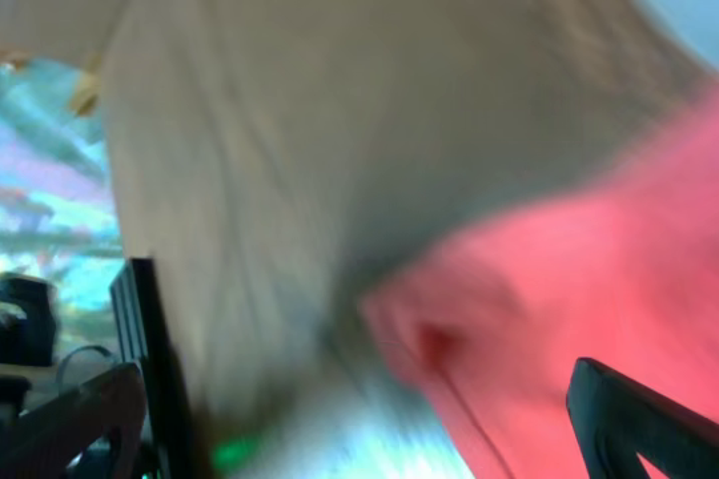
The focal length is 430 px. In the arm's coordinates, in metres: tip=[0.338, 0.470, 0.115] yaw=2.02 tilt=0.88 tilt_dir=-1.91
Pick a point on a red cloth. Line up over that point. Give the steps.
Red cloth: pixel (625, 273)
Where the gripper would land: (533, 352)
Gap right in the picture ≈ 0.037 m
Gap up in the picture ≈ 0.032 m
Picture right, in the arm's axes = (cos(yaw), sin(yaw)) = (cos(2.02), sin(2.02)) = (-0.434, 0.901)
Picture up, in the arm's axes = (-sin(yaw), cos(yaw)) = (-0.901, -0.434)
Move = gap right × picture right + gap up × picture up = 0.037 × (-0.434, 0.901) + 0.032 × (-0.901, -0.434) = (-0.045, 0.019) m
New position = tip + move = (0.338, 0.470) + (-0.045, 0.019) = (0.293, 0.489) m
Length of the move = √((-0.045)² + 0.019²) = 0.049 m
Lined up before moving (within 0.02 m)? 0.049 ≥ 0.02, so no
